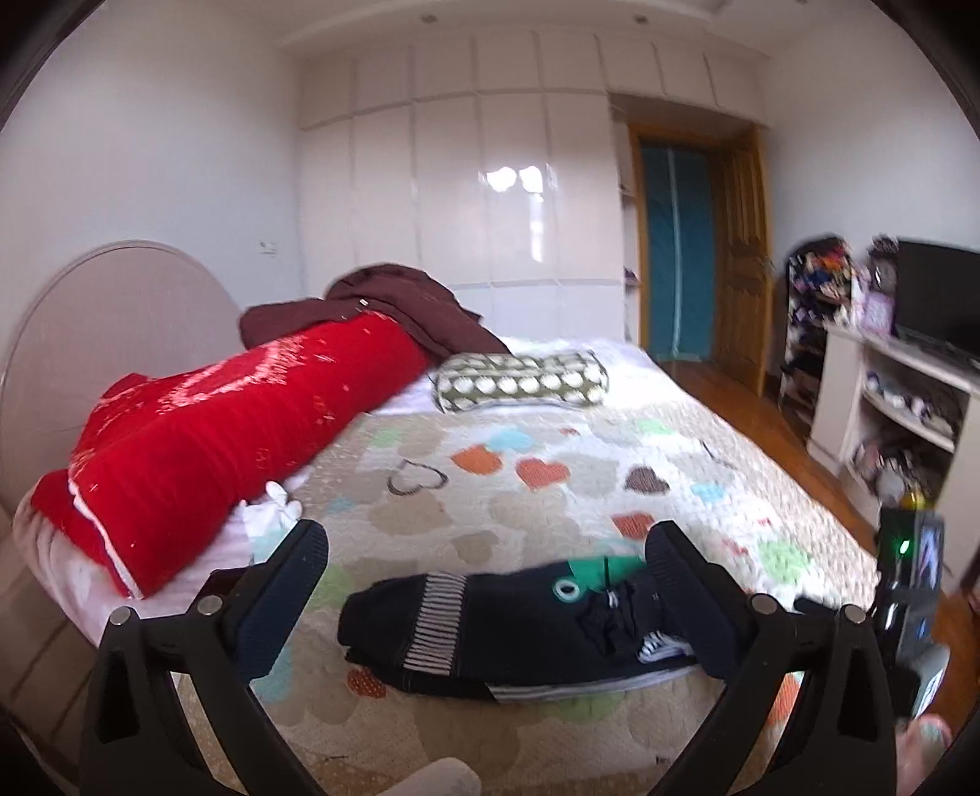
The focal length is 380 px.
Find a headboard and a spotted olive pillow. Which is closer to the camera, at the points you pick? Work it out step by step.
Headboard: pixel (182, 308), depth ≈ 116.3 cm
Spotted olive pillow: pixel (467, 379), depth ≈ 86.3 cm
Compare the depths: 86.3 < 116.3
Answer: spotted olive pillow
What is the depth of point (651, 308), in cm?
294.9
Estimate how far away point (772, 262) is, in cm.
185.6
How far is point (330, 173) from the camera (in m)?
1.96
